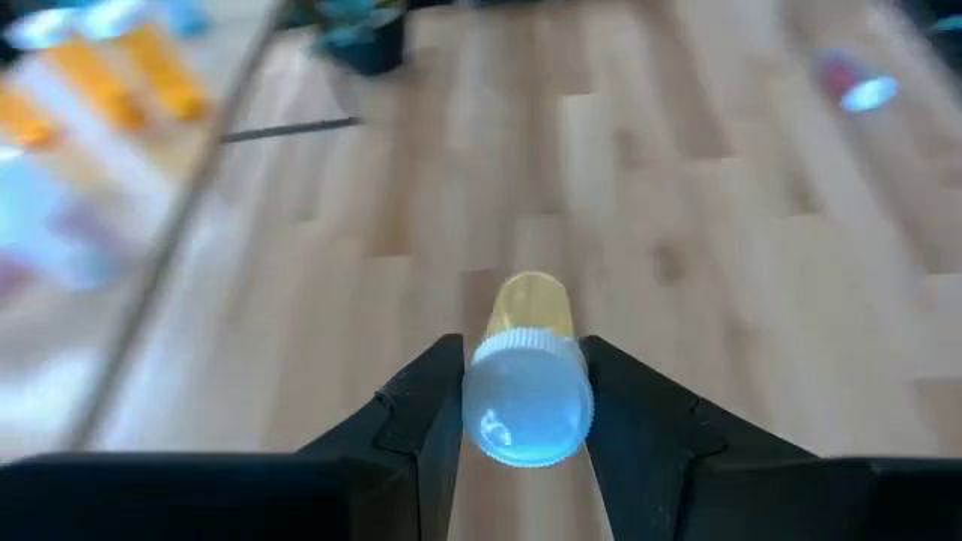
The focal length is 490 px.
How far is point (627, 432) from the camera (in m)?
0.078
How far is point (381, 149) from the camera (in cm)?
46.8
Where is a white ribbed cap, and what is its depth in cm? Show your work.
Pixel: (529, 403)
Edges: (528, 328), (528, 466)
Size in pixels = 466 - 328 = 138 px
Actual size: about 2.6 cm
Distance = focal length * actual size / size in pixels = 490 * 2.6 / 138 = 9.2 cm
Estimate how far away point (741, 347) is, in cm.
30.9
